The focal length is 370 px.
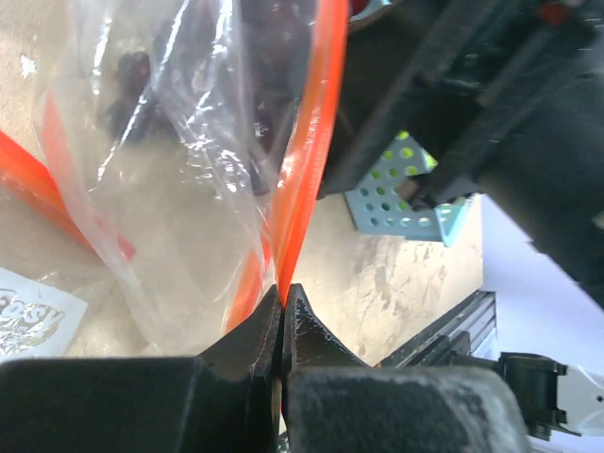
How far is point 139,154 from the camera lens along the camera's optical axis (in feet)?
0.611

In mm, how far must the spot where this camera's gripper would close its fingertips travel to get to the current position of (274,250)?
29

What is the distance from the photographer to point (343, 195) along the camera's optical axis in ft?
1.074

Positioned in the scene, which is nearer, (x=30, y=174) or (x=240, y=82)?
(x=30, y=174)

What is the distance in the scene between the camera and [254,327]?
99mm

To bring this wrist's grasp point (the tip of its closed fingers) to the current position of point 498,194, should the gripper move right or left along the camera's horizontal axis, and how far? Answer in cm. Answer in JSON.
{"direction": "right", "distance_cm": 8.3}

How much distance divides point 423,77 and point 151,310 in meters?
0.168

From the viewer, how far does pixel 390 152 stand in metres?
0.270

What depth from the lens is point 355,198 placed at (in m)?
0.312

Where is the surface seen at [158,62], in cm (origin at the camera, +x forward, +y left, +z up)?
(18.2, 7.4, 8.3)

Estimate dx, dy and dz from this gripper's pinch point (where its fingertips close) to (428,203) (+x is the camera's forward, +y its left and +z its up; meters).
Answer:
(0.001, -0.058, 0.036)

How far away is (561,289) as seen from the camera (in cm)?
66.2

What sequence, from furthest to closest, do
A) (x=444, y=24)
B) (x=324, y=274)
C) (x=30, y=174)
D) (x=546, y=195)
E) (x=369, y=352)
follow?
(x=369, y=352), (x=324, y=274), (x=30, y=174), (x=546, y=195), (x=444, y=24)

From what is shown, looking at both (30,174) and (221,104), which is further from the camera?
(221,104)

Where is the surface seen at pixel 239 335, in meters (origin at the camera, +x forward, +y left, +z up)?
(0.093, 0.017, -0.027)

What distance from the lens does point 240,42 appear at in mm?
179

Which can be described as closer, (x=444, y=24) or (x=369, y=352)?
(x=444, y=24)

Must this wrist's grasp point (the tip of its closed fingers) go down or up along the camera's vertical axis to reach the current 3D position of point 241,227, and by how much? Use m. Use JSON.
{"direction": "up", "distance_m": 0.026}

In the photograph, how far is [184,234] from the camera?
0.677ft

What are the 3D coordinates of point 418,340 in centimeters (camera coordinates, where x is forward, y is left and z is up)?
(45.8, -14.0, -13.8)

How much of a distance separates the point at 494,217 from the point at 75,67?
71.7 centimetres

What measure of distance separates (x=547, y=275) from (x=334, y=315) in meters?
0.552

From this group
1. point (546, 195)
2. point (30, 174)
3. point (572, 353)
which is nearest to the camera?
point (546, 195)

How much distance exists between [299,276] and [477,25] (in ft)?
0.692

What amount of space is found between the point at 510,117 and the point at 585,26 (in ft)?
0.095

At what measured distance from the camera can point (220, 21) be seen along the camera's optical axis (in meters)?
0.180

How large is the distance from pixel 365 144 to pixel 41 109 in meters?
0.136
